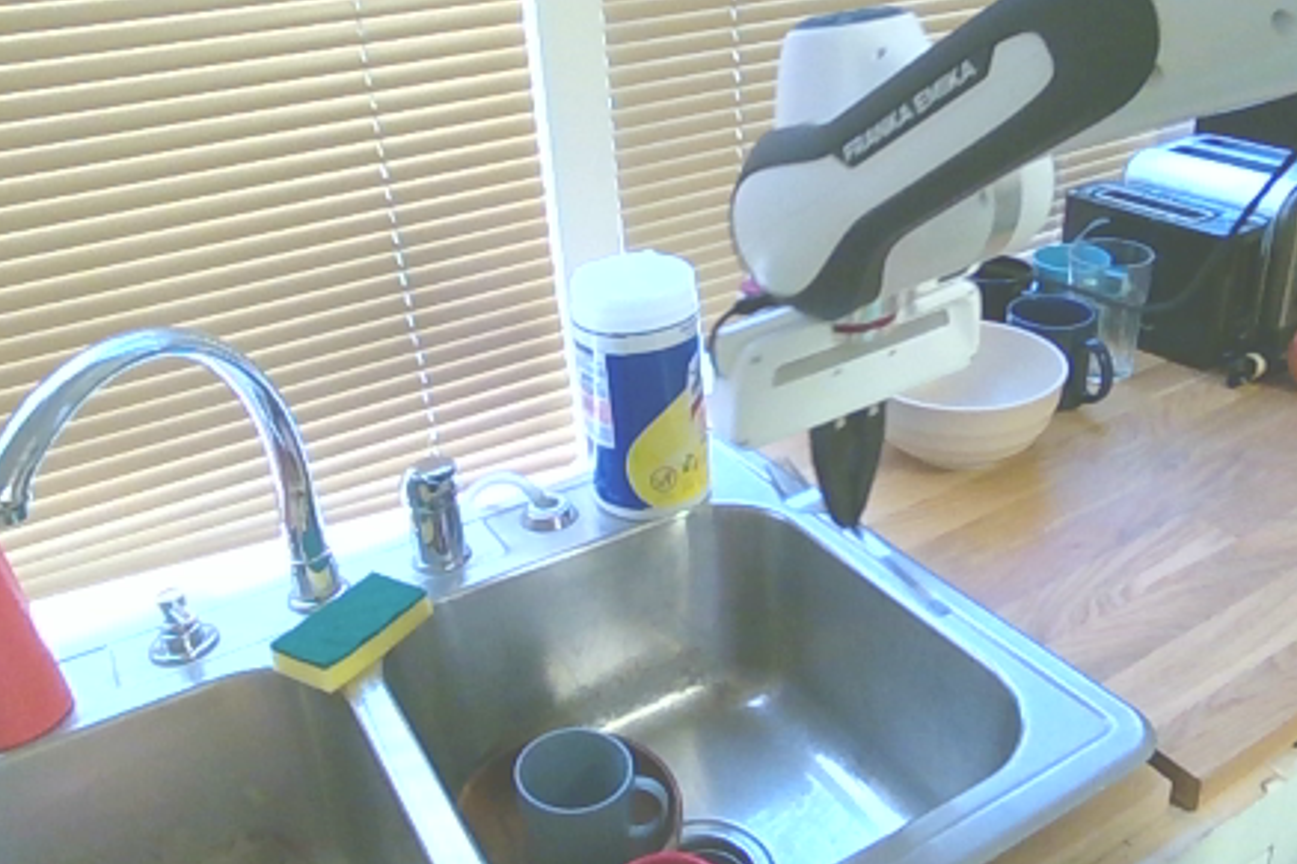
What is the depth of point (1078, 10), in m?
0.448
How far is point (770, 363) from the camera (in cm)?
72.3
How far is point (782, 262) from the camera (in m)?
0.587
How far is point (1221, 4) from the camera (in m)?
0.430
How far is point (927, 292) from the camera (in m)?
0.748
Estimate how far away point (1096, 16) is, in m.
0.444
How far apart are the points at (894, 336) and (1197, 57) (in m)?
0.355
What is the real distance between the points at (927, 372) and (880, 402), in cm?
3.9
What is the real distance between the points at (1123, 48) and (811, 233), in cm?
17.4
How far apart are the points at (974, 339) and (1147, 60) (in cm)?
38.4
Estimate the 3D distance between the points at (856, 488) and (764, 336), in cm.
15.9
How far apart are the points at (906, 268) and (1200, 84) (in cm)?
17.1
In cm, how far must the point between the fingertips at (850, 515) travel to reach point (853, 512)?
1.6
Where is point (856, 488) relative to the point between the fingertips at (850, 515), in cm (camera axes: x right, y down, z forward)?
0.1, -2.2, -2.2
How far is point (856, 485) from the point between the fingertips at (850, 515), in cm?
3.3
